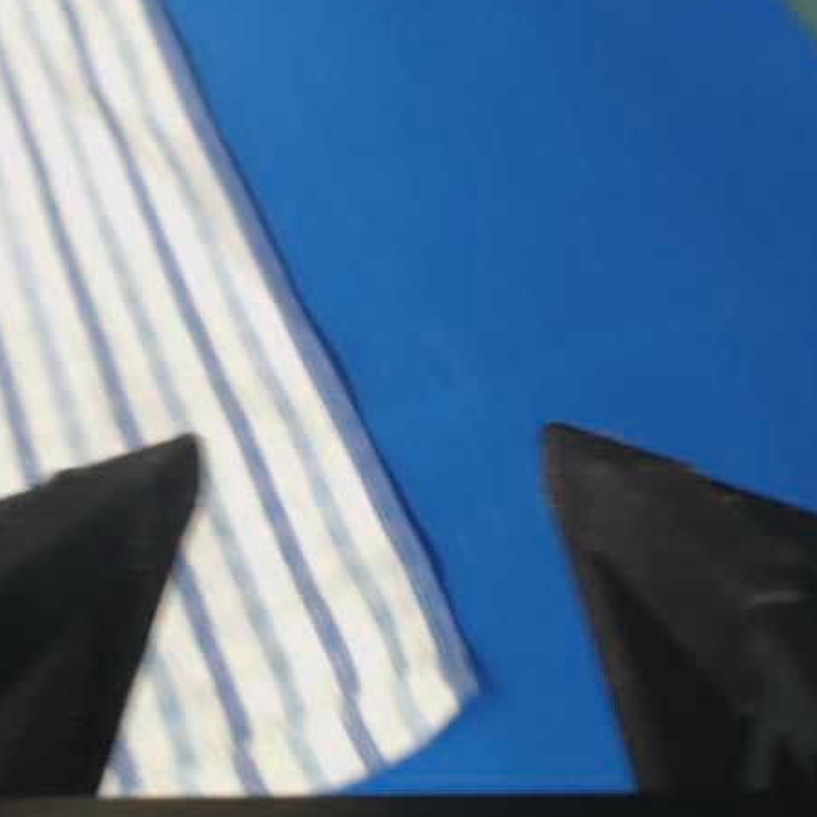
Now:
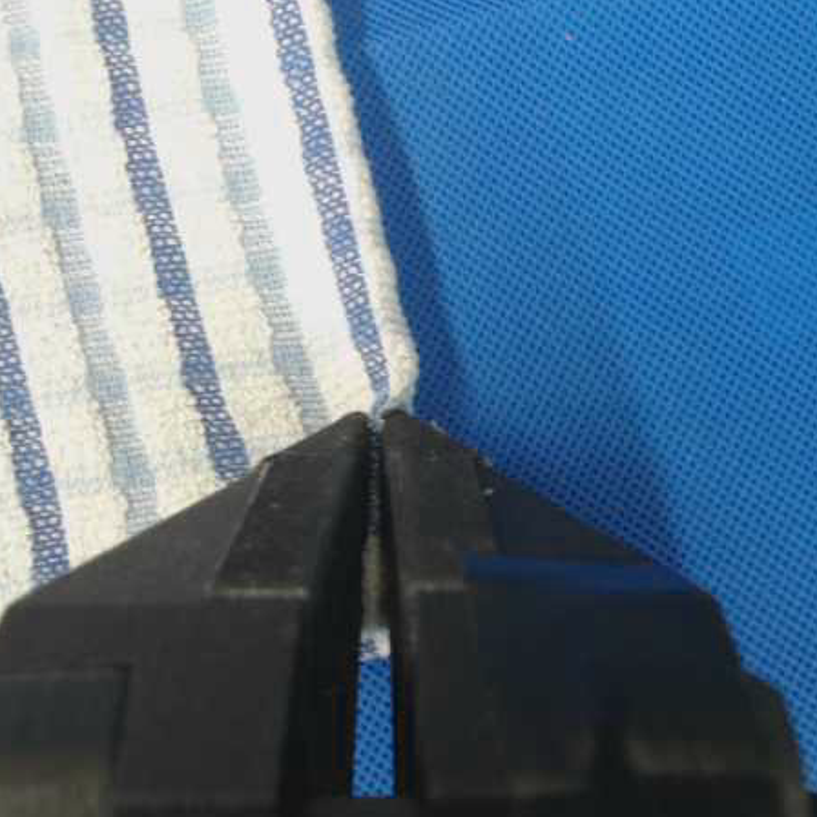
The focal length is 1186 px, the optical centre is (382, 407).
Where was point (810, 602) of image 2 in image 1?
out of view
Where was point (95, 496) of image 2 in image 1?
out of view
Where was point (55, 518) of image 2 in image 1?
out of view
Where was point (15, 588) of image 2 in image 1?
out of view
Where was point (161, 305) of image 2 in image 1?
out of view
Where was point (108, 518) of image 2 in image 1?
out of view
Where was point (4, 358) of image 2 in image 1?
out of view
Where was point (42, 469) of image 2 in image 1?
out of view
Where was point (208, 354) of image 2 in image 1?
out of view
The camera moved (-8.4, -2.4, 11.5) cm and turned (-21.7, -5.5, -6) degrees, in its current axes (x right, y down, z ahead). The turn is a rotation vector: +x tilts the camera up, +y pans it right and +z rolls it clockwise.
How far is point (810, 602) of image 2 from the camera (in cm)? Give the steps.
In image 1: out of view, so can't triangulate
Depth ~ 16.7 cm
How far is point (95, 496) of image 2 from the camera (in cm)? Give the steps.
In image 1: out of view, so can't triangulate
Depth ~ 17.4 cm
